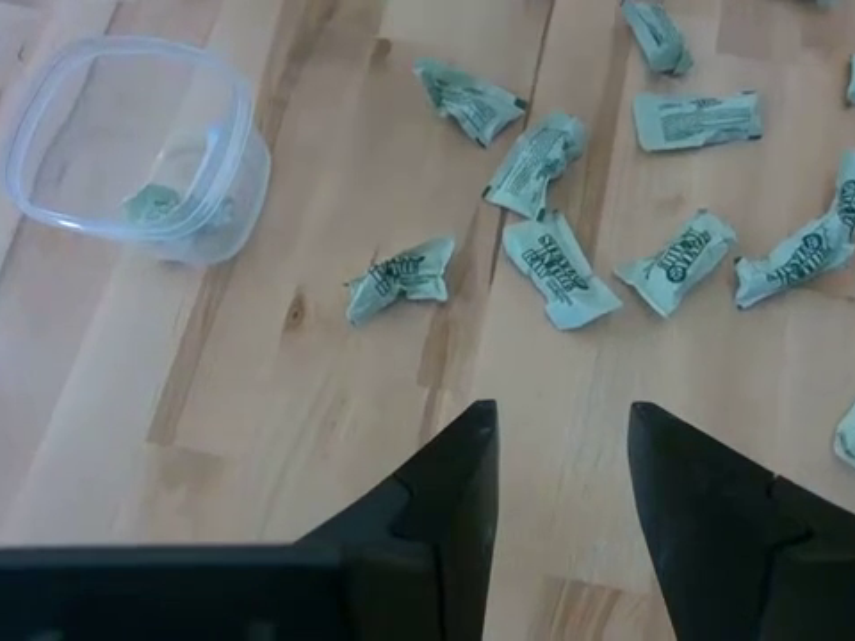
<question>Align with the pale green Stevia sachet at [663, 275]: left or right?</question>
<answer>right</answer>
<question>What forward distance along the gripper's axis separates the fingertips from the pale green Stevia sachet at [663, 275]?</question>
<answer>14.8 centimetres</answer>
